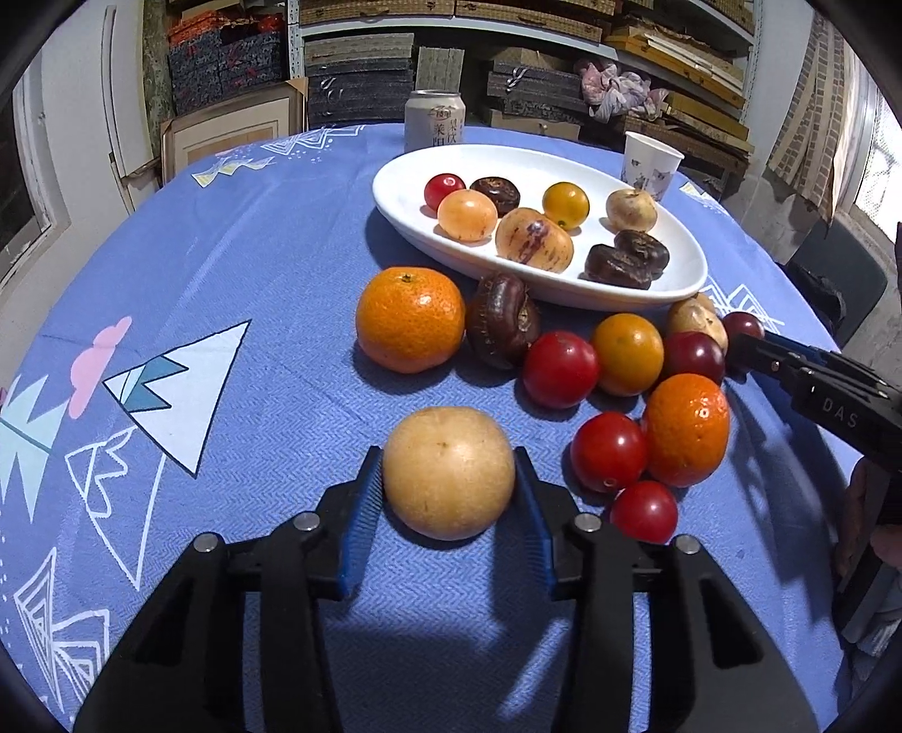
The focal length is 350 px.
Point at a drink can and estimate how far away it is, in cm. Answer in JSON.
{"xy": [434, 120], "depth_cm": 28.4}
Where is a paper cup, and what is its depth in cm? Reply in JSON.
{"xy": [650, 164], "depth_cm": 27.5}
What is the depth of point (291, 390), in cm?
14.6
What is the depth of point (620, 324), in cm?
13.6
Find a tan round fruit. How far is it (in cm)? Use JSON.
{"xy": [450, 472], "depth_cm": 9.6}
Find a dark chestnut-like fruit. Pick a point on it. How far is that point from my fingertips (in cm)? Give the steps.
Where the fingertips would meet: at (444, 462), depth: about 13.1 cm
Dark chestnut-like fruit: at (502, 320), depth: about 13.6 cm
Forward = object depth - fingertip depth = 13.6 - 13.1 = 0.5 cm
Right of the fingertips: about 2.3 cm
Down from the fingertips: about -5.5 cm
Straight-line distance = sqrt(forward^2 + right^2 + down^2) = sqrt(0.5^2 + 2.3^2 + (-5.5)^2) = 6.0 cm
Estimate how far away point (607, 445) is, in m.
0.111
